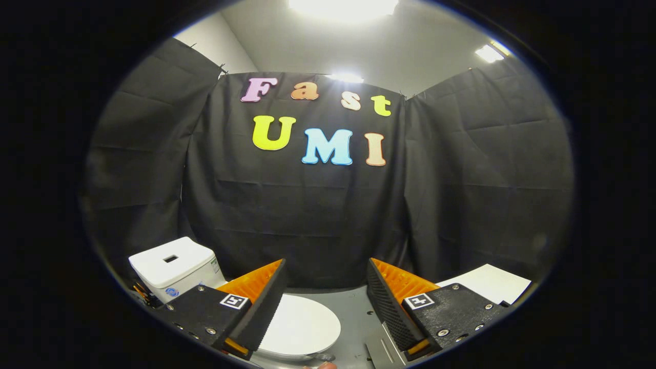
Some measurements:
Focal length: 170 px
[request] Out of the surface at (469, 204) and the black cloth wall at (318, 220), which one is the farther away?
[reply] My answer is the black cloth wall at (318, 220).
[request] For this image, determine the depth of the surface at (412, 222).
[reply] Roughly 102.8 cm.
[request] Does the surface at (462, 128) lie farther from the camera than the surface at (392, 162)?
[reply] No.
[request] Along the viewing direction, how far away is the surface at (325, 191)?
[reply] Somewhere near 116.1 cm.
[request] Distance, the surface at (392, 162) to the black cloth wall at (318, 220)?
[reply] I get 76.3 cm.
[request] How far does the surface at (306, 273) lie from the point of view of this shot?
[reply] Maybe 109.6 cm.
